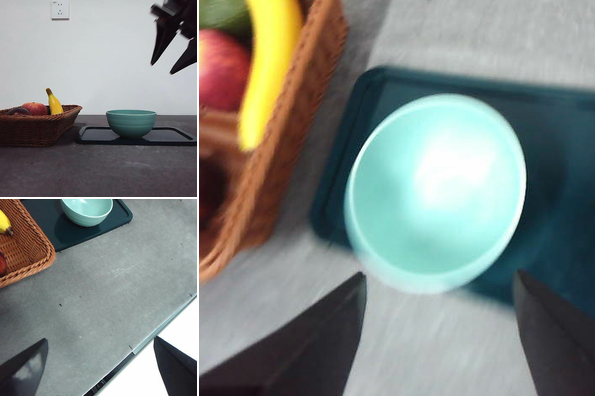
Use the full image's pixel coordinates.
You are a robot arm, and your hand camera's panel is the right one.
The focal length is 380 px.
(1) Along the gripper's forward direction, how far do the fingertips have left to the green fruit seen at (222, 9)? Reply in plain English.
Solution: About 0.277 m, forward only.
(2) Test item: indicate whether the green fruit seen at (222, 9) is located left or right of the gripper. Reply in plain English.
Solution: Left, judging by the image.
